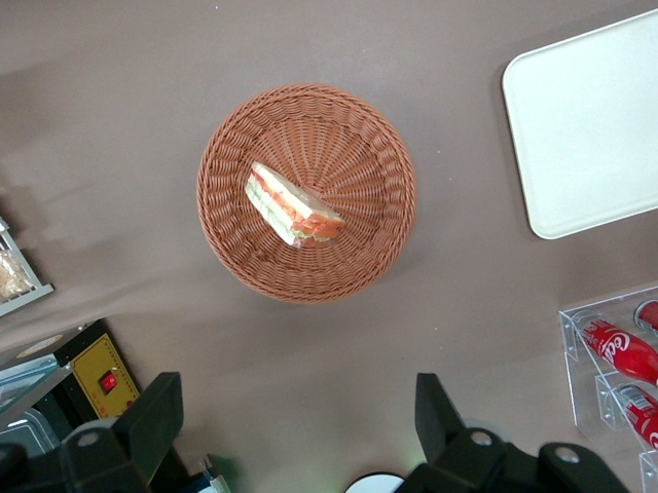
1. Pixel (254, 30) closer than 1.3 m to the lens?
yes
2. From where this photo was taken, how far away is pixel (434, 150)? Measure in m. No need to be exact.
Around 0.57 m.
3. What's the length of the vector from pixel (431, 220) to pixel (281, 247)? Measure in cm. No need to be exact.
It's about 23 cm.
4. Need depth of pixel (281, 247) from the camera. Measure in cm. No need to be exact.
I'd estimate 59 cm.
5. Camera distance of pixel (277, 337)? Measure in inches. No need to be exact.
About 25 in from the camera.
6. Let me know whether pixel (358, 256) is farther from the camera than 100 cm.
no
